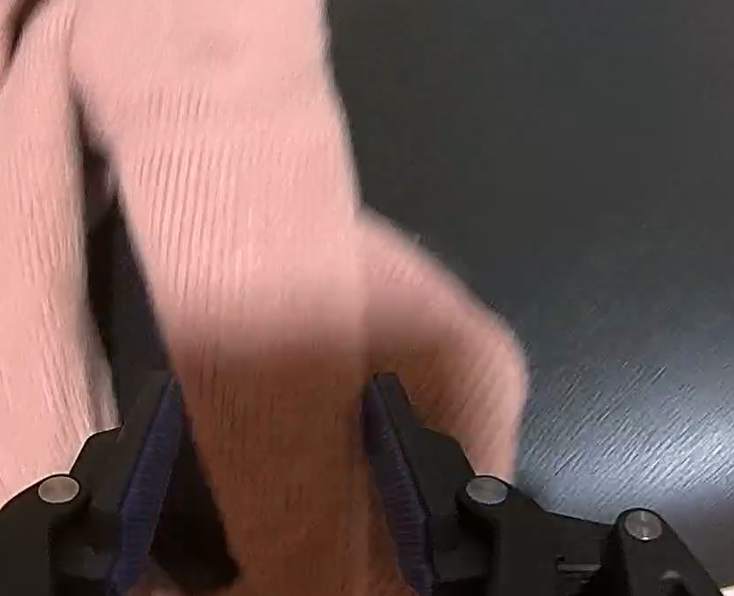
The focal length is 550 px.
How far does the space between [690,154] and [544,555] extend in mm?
173

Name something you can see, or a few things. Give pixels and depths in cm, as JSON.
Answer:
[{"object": "matte black round table", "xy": [683, 115], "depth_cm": 18.8}]

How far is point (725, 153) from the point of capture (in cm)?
17.8

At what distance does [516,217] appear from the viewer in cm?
18.7

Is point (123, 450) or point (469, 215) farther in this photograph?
point (469, 215)

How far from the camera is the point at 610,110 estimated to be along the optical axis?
196mm

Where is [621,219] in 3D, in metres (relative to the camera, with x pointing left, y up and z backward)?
(-0.091, 0.025, -0.178)

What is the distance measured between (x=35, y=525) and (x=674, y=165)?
0.718 ft

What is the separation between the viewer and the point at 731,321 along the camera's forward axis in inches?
6.18

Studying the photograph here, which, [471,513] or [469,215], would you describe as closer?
[471,513]

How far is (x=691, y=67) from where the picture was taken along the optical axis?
194 mm

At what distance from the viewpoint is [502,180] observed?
0.193 m

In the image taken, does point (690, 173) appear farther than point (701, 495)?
Yes

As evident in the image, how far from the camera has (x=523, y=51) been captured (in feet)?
0.706

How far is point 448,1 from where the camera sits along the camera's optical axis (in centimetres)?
23.4

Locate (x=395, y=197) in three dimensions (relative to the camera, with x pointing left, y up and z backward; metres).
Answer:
(-0.011, 0.037, -0.199)

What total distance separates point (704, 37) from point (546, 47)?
0.082 m
